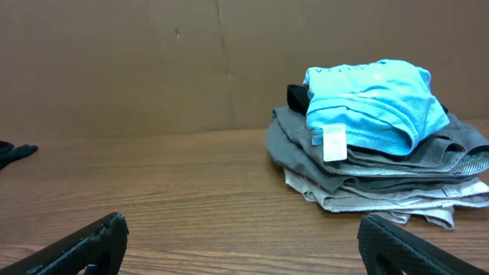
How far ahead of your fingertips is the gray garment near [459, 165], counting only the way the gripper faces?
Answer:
around 193 mm
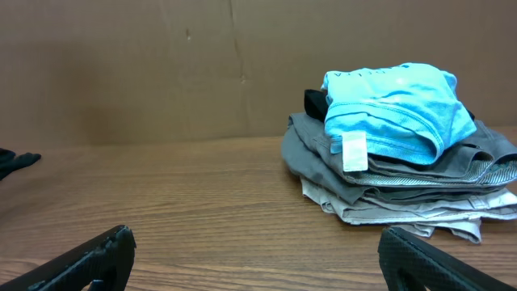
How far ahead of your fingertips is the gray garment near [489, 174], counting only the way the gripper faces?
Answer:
around 192 mm
